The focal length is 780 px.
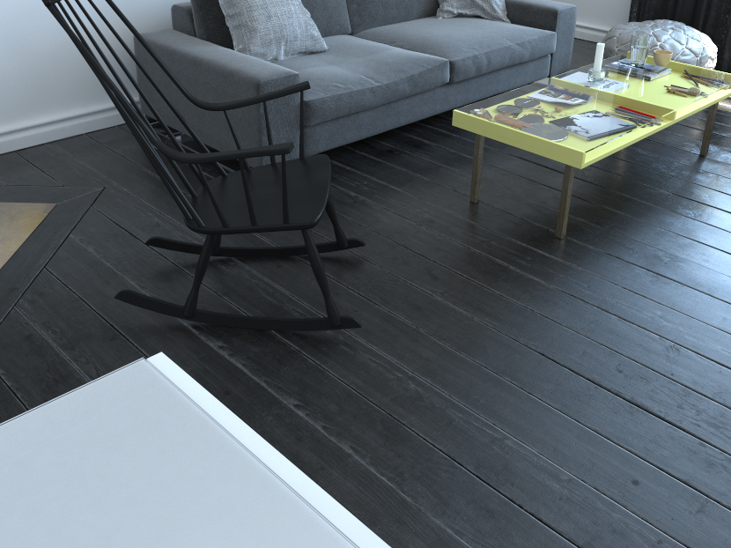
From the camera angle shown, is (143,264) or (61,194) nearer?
(143,264)

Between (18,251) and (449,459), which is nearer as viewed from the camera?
(449,459)

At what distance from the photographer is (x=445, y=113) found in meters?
4.21

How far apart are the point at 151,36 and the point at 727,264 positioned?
2.72 metres

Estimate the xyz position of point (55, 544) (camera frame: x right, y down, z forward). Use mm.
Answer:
(-3606, 3113, 9427)

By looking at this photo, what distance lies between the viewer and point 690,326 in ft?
8.16

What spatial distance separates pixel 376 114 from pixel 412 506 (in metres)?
2.18

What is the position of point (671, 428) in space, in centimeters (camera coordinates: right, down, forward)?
(81, 40, 209)

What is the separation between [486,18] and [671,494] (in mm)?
3401

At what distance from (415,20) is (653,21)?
4.91ft

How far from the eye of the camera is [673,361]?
91.9 inches

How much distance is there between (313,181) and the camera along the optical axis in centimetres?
246

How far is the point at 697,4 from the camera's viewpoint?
4.84 meters

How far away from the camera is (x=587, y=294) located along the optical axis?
8.67 ft

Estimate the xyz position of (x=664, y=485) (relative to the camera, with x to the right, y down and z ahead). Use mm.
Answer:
(721, 505, 1921)

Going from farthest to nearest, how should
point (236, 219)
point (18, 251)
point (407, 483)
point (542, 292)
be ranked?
point (18, 251) > point (542, 292) > point (236, 219) > point (407, 483)

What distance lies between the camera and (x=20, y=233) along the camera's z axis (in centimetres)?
295

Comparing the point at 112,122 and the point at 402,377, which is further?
the point at 112,122

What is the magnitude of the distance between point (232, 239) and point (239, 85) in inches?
27.0

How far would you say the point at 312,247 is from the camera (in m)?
2.29

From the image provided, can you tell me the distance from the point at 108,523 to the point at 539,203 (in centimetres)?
805

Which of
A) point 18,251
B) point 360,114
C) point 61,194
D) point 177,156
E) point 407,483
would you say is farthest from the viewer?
point 360,114

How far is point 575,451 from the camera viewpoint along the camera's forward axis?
2013 millimetres
